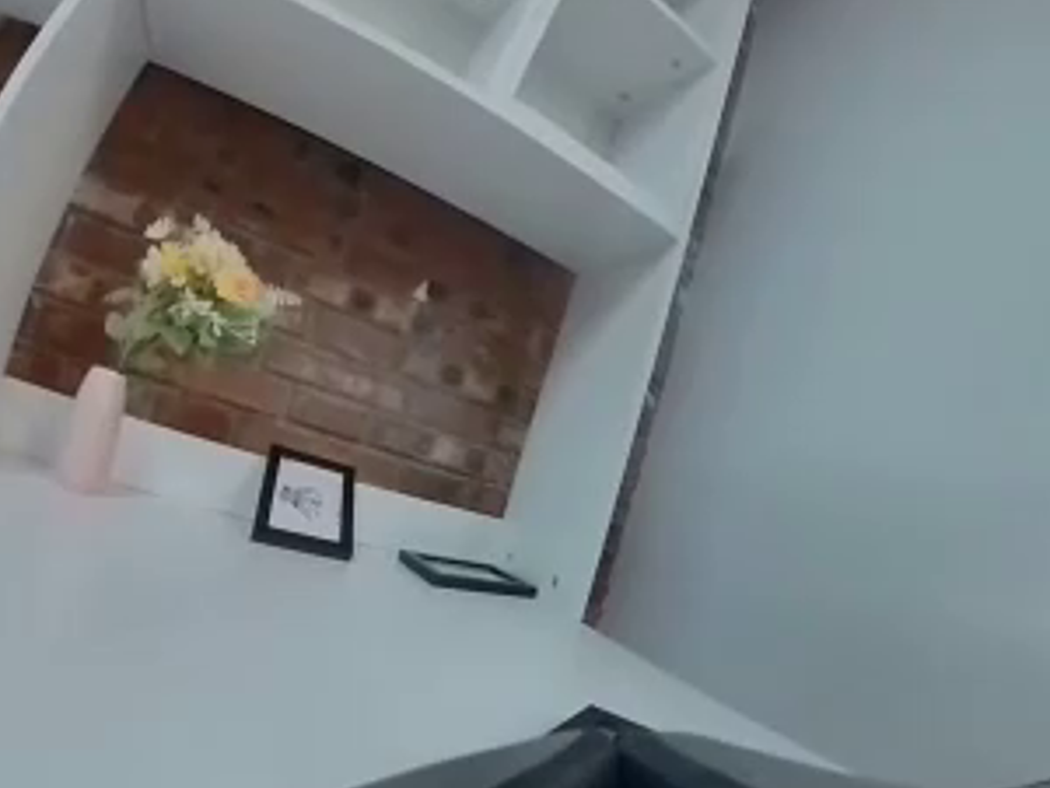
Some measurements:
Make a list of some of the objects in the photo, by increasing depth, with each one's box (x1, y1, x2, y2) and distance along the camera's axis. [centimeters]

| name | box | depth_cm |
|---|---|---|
| yellow flower bouquet | [105, 217, 301, 371] | 41.9 |
| black picture frame | [399, 550, 539, 599] | 60.0 |

